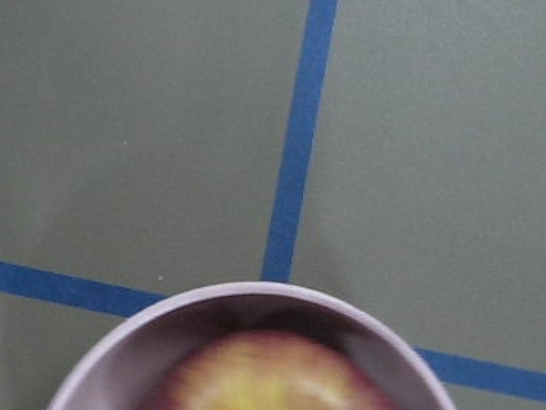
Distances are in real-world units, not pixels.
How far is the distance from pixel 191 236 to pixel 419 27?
11.2 centimetres

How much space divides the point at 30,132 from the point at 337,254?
11.5 cm

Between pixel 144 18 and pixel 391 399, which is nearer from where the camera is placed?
pixel 391 399

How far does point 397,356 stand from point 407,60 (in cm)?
10.8

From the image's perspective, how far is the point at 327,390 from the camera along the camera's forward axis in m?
0.202

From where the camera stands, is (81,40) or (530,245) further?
(530,245)

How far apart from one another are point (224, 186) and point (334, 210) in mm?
40

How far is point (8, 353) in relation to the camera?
0.224m

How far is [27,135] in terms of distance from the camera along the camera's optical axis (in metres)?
0.228

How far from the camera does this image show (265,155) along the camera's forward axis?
23.9 centimetres

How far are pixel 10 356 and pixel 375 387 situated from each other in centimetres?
11.9

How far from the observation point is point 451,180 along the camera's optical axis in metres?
0.248

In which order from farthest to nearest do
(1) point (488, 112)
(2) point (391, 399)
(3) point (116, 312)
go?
(1) point (488, 112), (3) point (116, 312), (2) point (391, 399)

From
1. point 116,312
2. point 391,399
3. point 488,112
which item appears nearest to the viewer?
point 391,399

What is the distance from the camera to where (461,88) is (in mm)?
250

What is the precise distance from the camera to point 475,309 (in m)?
0.248

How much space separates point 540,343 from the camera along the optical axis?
251 mm

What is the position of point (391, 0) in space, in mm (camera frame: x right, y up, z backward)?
(43, 74, -247)

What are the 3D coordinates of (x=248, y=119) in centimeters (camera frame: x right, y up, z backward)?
(-0.9, 3.0, -23.8)

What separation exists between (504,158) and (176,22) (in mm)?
128

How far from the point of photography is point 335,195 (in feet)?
0.796

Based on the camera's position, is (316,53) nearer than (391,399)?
No

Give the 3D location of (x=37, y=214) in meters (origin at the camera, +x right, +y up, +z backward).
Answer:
(-0.080, -0.003, -0.227)
